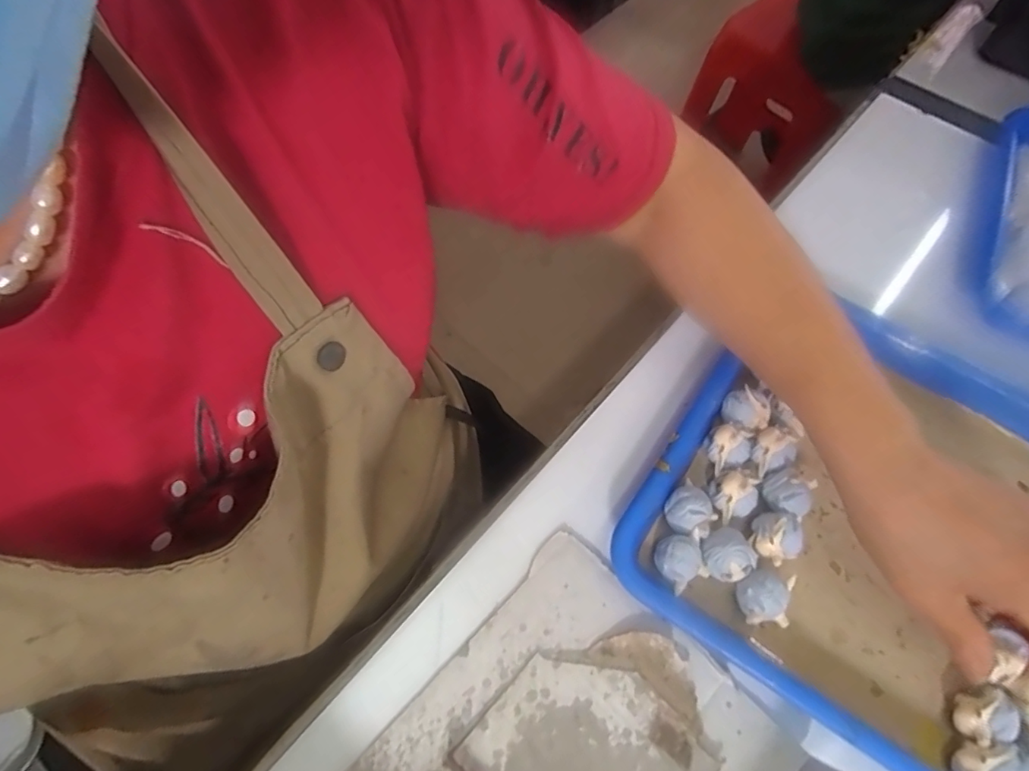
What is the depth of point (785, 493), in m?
0.30
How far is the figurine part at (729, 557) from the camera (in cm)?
29.8
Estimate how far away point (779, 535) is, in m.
0.29
